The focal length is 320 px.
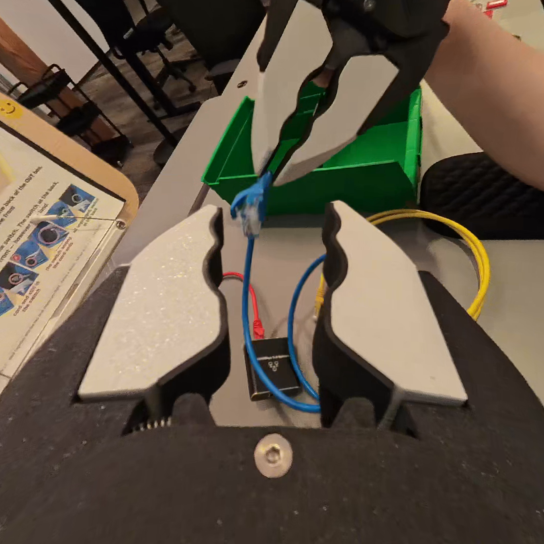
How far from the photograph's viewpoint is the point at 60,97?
2374 mm

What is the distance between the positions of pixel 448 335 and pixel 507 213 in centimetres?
35.4

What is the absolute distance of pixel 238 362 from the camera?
41.7 cm

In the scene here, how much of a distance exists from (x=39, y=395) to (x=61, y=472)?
0.016 m

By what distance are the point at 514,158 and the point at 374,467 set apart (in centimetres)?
34.4

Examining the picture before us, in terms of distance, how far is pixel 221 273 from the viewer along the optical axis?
107mm

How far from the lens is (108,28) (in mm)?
2226

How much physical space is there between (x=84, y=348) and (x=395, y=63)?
7.40 inches

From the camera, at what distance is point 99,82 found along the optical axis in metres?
4.211

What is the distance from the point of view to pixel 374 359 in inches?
2.79

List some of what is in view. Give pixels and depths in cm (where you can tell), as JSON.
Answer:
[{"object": "yellow cord", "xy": [480, 259]}, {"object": "green bin", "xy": [351, 176], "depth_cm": 37.7}, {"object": "red cord", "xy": [251, 297]}, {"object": "small black switch", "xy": [272, 369], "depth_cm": 36.1}]

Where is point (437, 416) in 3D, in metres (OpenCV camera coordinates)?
(0.030, 0.025, 0.062)

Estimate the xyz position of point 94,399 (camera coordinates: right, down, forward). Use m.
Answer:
(-0.033, 0.023, 0.065)

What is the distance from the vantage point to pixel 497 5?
58.5 centimetres

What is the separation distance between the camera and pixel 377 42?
0.155 metres
